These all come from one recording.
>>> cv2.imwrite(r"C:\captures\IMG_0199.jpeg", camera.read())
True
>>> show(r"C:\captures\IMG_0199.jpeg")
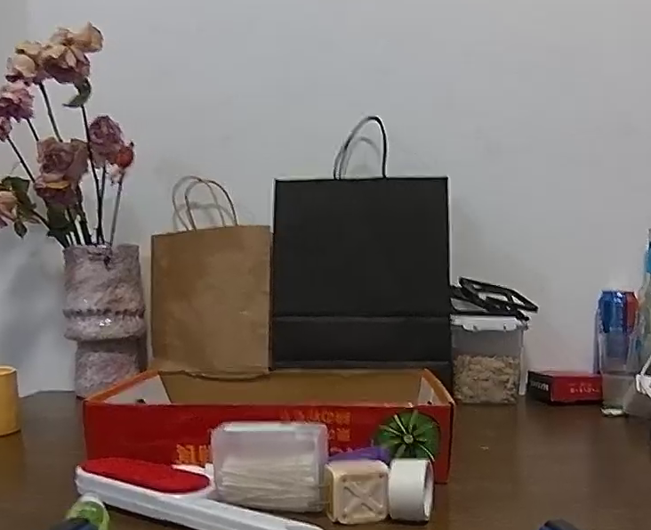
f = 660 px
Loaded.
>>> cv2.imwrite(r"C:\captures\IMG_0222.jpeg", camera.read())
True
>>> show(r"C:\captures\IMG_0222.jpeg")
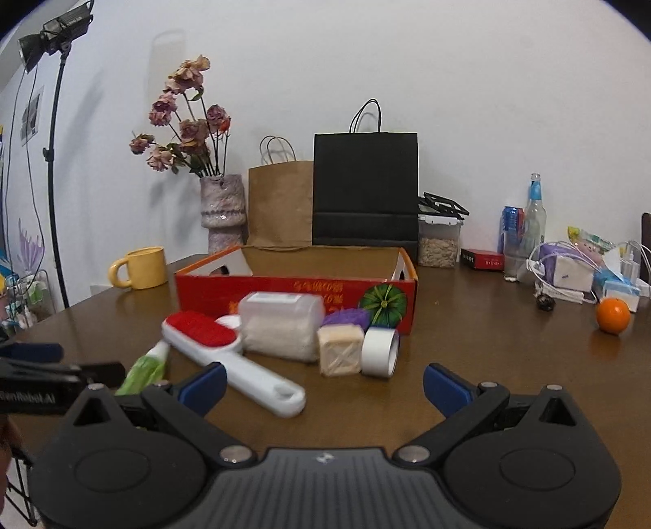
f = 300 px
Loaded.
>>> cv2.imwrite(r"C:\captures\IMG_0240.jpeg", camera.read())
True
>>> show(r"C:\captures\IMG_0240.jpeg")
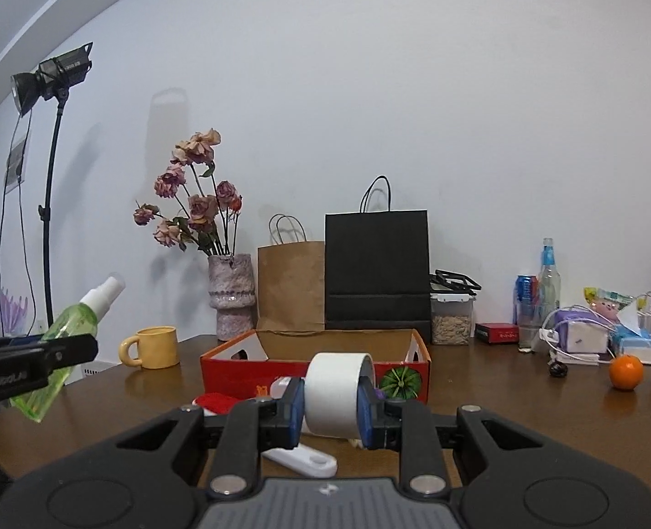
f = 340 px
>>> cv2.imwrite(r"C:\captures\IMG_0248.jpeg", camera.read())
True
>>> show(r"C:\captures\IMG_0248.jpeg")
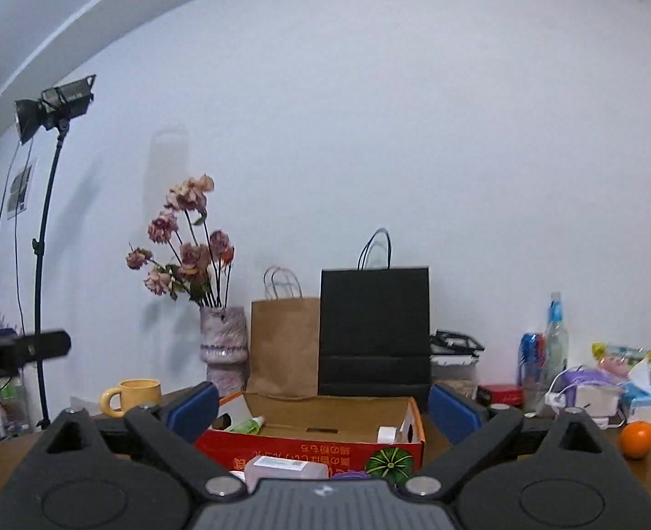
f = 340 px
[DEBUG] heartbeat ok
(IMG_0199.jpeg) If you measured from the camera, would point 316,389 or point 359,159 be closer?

Point 316,389.

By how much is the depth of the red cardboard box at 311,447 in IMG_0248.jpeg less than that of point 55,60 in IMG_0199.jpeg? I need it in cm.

41.5 centimetres.

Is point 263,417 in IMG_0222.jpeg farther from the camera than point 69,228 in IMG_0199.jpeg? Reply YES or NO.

NO.

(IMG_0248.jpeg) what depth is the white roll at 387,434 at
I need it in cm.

45.5 centimetres.

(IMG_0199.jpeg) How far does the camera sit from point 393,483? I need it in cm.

44.3 centimetres.

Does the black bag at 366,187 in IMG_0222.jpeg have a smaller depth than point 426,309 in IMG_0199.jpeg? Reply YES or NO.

YES.

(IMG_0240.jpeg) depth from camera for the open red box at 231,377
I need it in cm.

45.3 centimetres.

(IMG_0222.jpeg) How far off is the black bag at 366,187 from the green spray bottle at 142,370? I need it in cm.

60.1 centimetres.

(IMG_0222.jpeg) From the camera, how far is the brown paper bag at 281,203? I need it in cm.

77.6 centimetres.

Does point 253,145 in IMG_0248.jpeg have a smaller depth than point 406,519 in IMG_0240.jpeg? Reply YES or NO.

NO.

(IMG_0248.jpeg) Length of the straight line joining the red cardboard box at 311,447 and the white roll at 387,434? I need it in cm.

15.0 centimetres.

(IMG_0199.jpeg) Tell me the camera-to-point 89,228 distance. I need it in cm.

102.6 centimetres.

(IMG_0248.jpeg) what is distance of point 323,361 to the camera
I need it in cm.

75.9 centimetres.

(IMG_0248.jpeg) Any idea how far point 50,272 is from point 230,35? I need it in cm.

135.2 centimetres.

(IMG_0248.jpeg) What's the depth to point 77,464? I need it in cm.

4.6 centimetres.

